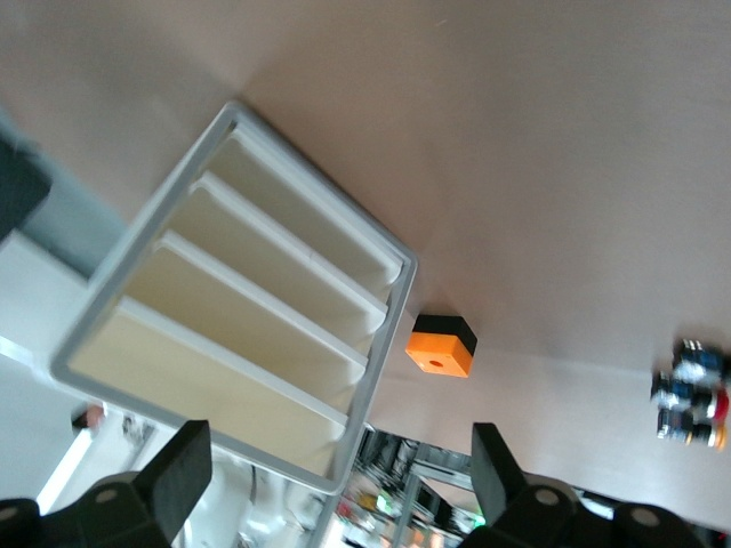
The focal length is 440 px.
I'm trying to figure out if point (88, 91) or point (517, 86) is closer to the camera. Which?
A. point (88, 91)
B. point (517, 86)
B
How far off is point (99, 365) from whoever took this picture?
A. 20 cm
B. 12 cm
C. 7 cm
D. 33 cm
D
Please tell me the depth of point (506, 247) as seen from the camera.
A. 48 cm
B. 20 cm
C. 31 cm
A
